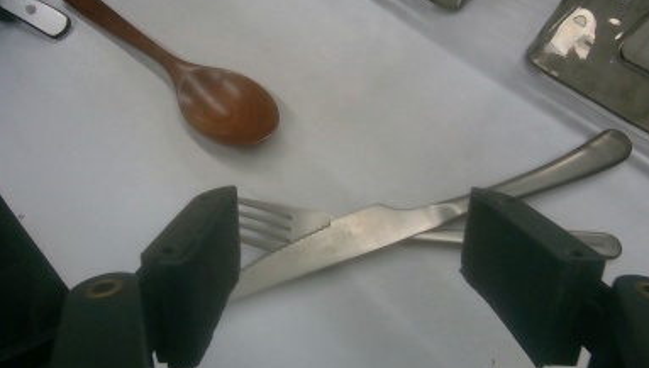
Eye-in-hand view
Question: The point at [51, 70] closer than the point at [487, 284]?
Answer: No.

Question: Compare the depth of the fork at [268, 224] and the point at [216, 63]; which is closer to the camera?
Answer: The fork at [268, 224].

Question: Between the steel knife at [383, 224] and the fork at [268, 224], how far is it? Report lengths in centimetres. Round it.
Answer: Roughly 6 cm.

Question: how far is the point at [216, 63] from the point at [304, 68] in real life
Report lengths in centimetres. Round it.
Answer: Roughly 5 cm.

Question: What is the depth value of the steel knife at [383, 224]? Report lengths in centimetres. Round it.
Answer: Roughly 18 cm.

